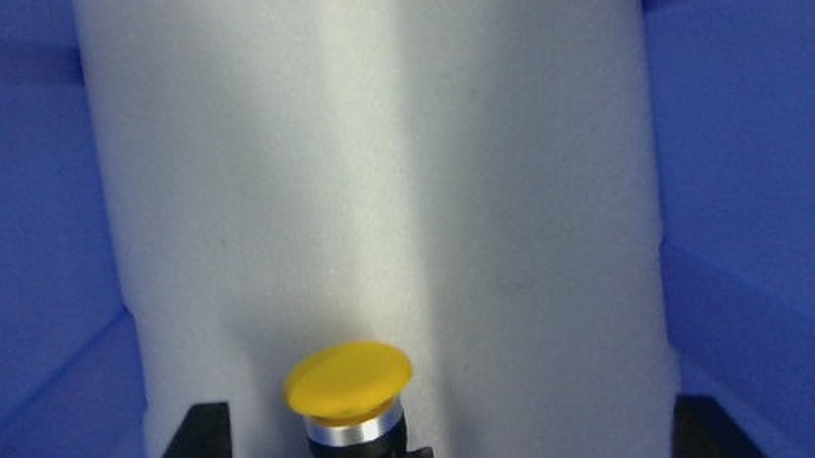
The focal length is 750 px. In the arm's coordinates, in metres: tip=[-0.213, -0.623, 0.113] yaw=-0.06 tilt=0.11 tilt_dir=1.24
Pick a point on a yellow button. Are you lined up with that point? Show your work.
Yellow button: at (347, 384)
Where the gripper would land: (424, 330)
Error right in the picture ≈ -0.023 m
Error up in the picture ≈ -0.009 m
Picture right, in the arm's axes = (cos(yaw), sin(yaw)) = (cos(-0.06), sin(-0.06)) = (0.998, -0.060)
Picture up, in the arm's axes = (-sin(yaw), cos(yaw)) = (0.060, 0.998)
Move = error right × picture right + error up × picture up = -0.023 × (0.998, -0.060) + (-0.009) × (0.060, 0.998) = (-0.023, -0.008) m
Target = tip + move = (-0.213, -0.623) + (-0.023, -0.008) = (-0.236, -0.631) m
Length of the move = √((-0.023)² + (-0.008)²) = 0.024 m
Lined up (within 0.02 m)? 0.024 ≥ 0.02, so no
